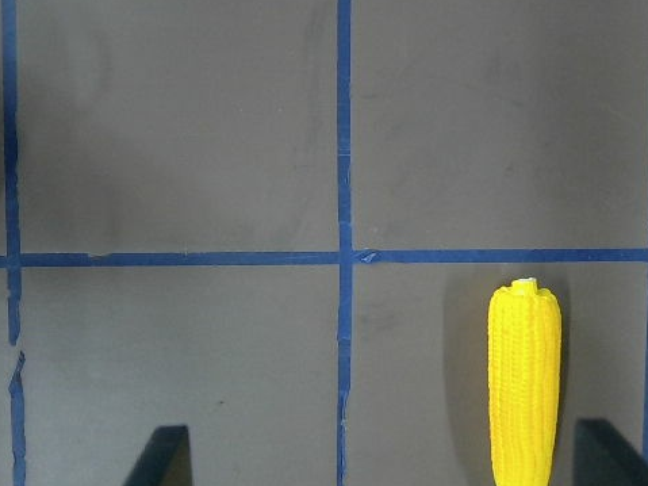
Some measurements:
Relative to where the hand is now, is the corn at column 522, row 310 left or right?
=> Right, judging by the image.
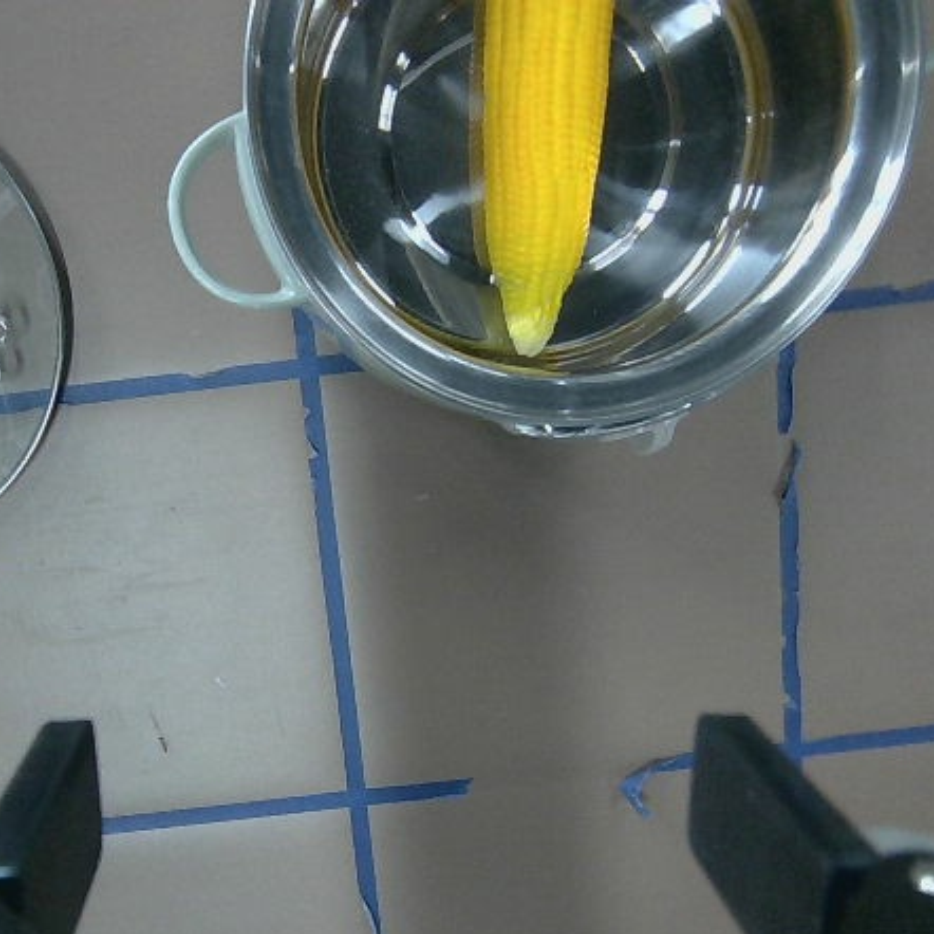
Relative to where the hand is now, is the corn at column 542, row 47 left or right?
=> Right, judging by the image.
